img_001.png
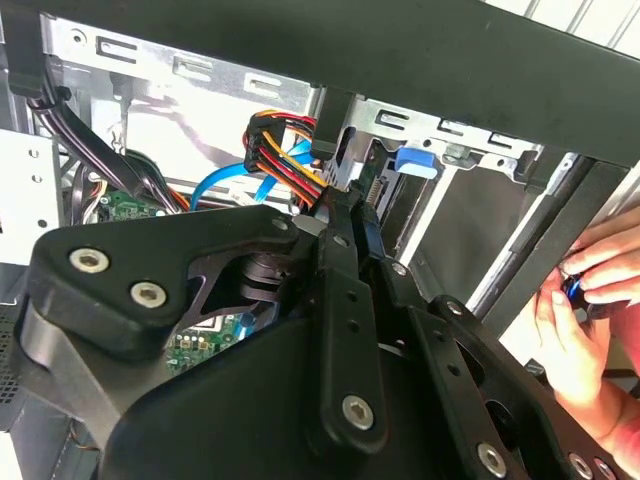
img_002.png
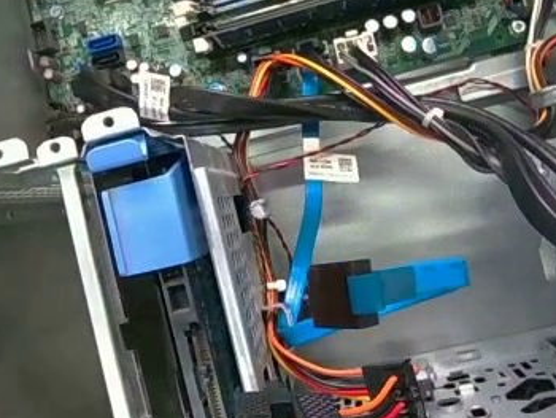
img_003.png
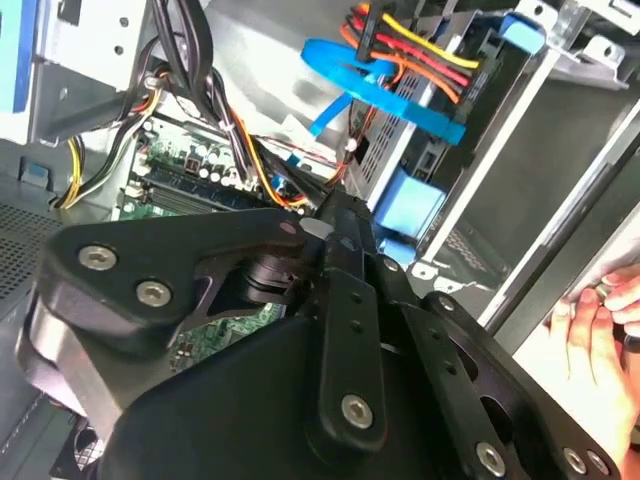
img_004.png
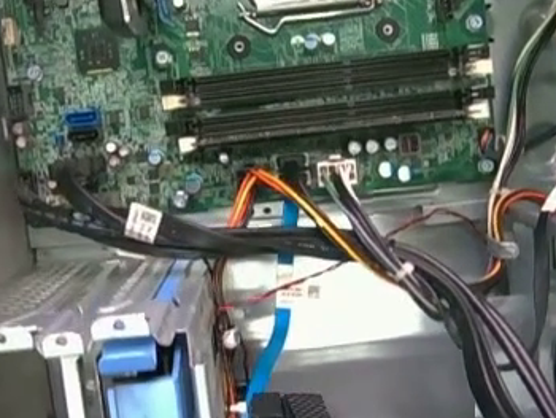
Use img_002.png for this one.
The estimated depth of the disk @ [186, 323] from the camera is 18.7 cm.
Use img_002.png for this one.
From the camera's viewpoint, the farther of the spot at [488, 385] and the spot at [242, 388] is the spot at [488, 385].
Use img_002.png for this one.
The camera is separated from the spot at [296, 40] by 31.1 cm.
